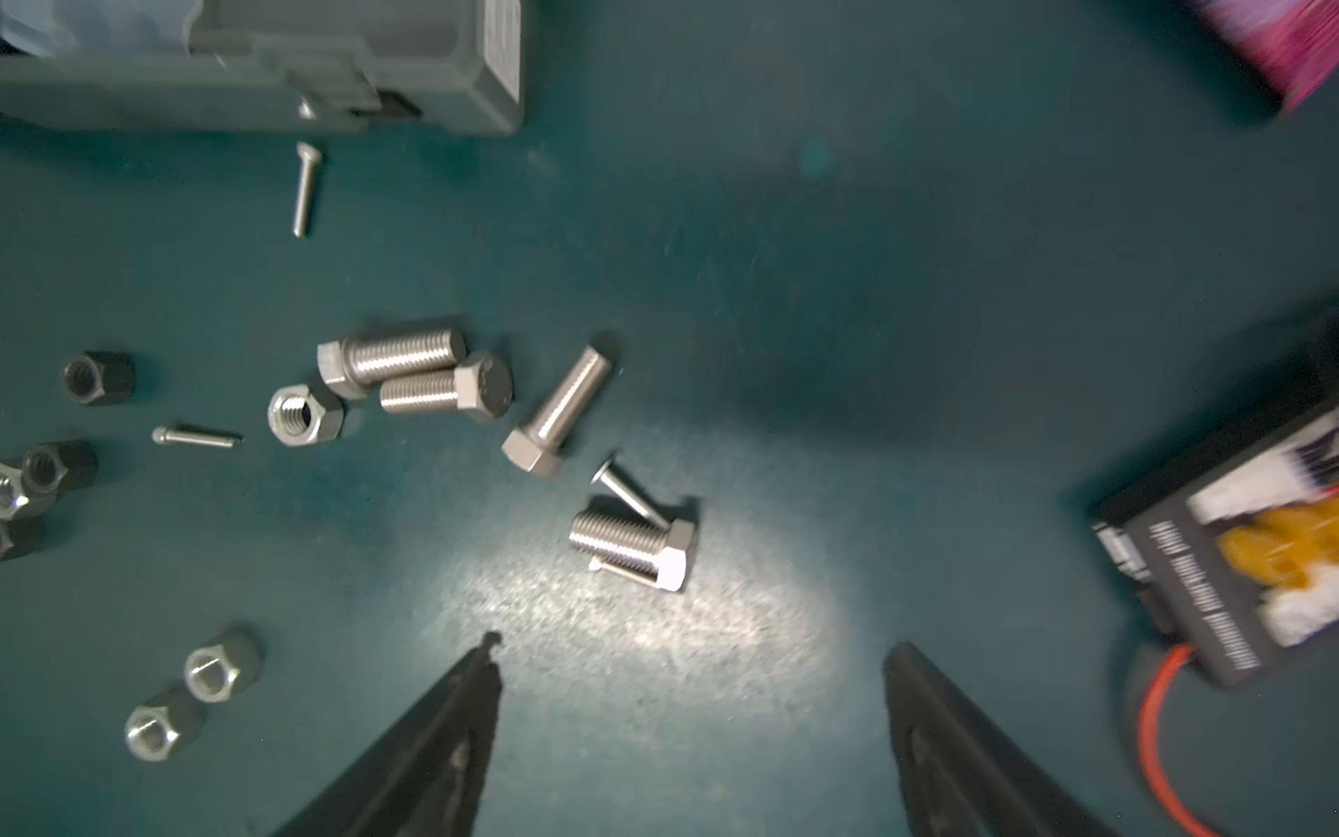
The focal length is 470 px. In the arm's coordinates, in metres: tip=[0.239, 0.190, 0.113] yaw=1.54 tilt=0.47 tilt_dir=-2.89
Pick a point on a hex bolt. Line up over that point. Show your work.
Hex bolt: pixel (633, 539)
Spot straight below the gripper: (720, 529)
Offset right in the picture ≈ -0.033 m
Offset up in the picture ≈ -0.001 m
Picture right, in the arm's axes = (cos(yaw), sin(yaw)) = (cos(1.54), sin(1.54)) = (0.031, 1.000)
Picture up, in the arm's axes = (-sin(yaw), cos(yaw)) = (-1.000, 0.031)
Move = offset right * picture right + offset up * picture up = -0.033 * (0.031, 1.000) + (-0.001) * (-1.000, 0.031) = (0.000, -0.033) m
New position = tip + move = (0.239, 0.190) + (0.000, -0.033) = (0.239, 0.157) m
Length of the move = sqrt(0.000^2 + (-0.033)^2) = 0.033 m
Lined up to begin with (within 0.02 m)? 0.033 >= 0.02, so no
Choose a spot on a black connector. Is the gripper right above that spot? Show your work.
Black connector: pixel (1231, 566)
Spot straight below the gripper: (720, 529)
Offset right in the picture ≈ 0.177 m
Offset up in the picture ≈ -0.005 m
Picture right, in the arm's axes = (cos(yaw), sin(yaw)) = (cos(1.54), sin(1.54)) = (0.031, 1.000)
Picture up, in the arm's axes = (-sin(yaw), cos(yaw)) = (-1.000, 0.031)
Move = offset right * picture right + offset up * picture up = 0.177 * (0.031, 1.000) + (-0.005) * (-1.000, 0.031) = (0.010, 0.177) m
New position = tip + move = (0.239, 0.190) + (0.010, 0.177) = (0.249, 0.367) m
Length of the move = sqrt(0.010^2 + 0.177^2) = 0.177 m
Lined up (within 0.02 m)? 0.177 >= 0.02, so no
